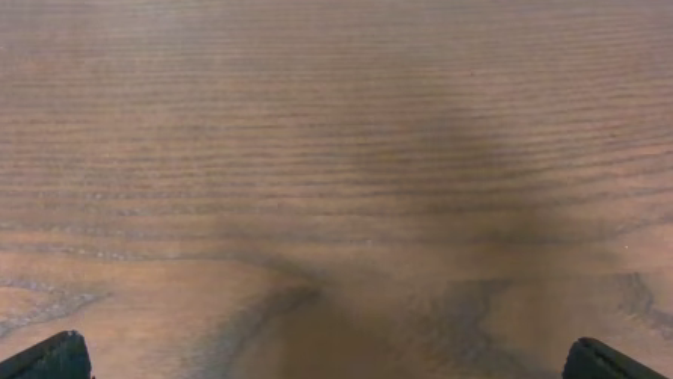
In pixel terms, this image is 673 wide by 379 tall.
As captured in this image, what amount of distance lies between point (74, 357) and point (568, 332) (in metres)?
0.173

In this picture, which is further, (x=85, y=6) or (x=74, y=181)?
(x=85, y=6)

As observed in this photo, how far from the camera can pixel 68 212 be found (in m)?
0.197

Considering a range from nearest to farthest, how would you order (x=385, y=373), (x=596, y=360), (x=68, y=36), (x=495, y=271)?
(x=596, y=360) < (x=385, y=373) < (x=495, y=271) < (x=68, y=36)

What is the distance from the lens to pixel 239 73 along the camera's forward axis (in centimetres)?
24.0

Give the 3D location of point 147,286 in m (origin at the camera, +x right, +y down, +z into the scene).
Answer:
(-0.073, 0.037, 0.185)

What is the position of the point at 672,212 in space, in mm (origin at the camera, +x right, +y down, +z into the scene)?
(150, 10, 221)

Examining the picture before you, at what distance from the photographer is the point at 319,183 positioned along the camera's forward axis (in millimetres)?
213

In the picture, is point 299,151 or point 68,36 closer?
point 299,151

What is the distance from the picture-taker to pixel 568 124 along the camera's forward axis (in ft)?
0.789

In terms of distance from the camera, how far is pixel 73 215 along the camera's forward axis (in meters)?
0.197

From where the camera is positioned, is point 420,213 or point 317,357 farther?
point 420,213

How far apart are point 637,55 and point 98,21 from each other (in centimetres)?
28.7

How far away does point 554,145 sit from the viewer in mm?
234

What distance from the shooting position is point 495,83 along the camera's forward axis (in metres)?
0.250

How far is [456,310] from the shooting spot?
0.191 meters

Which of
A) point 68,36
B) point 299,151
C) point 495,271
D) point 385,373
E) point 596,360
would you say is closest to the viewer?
point 596,360

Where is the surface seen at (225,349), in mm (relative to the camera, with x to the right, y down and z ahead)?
(-40, 58, 176)

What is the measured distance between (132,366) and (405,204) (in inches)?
4.87

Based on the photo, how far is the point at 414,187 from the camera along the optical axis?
0.710ft

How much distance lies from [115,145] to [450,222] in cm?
15.1

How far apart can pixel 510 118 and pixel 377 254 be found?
0.326ft

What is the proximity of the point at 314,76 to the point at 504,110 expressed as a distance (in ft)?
0.311
